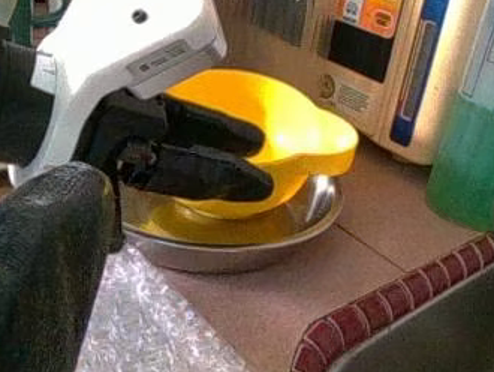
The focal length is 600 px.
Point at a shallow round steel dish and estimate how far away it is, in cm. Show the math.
Location: (177, 224)
Edges: (126, 232), (334, 221)
Size in pixels = √((334 − 126)² + (232 − 221)²) = 208 px
Physical size ≈ 10.7 cm
Depth = focal length × physical size / size in pixels = 600 × 10.7 / 208 = 30.9 cm
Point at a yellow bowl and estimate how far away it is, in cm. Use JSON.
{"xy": [310, 141], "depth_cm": 33.5}
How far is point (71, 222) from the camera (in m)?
0.081
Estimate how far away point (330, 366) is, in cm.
27.9
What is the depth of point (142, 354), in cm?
23.4
